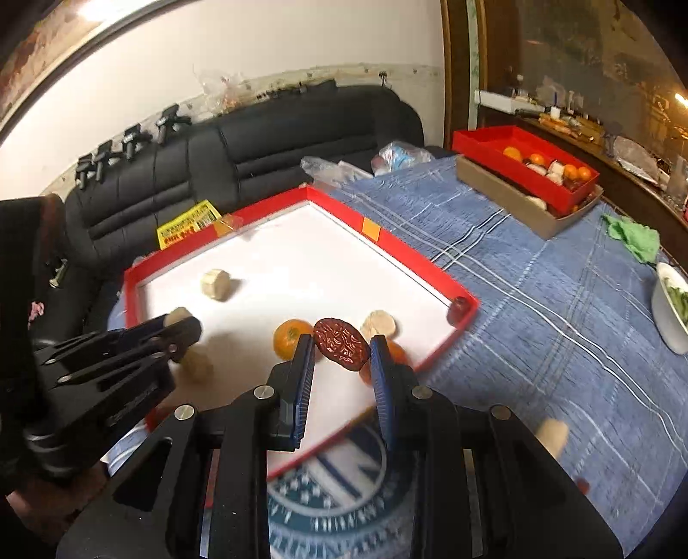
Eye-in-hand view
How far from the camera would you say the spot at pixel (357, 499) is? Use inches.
Looks like 4.8 in.

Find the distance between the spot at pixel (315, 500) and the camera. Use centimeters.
Somewhere near 12.2 cm.

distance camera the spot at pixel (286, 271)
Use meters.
Roughly 0.259 m.

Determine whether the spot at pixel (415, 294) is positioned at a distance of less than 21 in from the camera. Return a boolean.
true

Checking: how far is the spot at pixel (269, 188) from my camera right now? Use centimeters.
Roughly 98.2 cm.

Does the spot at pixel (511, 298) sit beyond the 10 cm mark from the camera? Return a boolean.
true

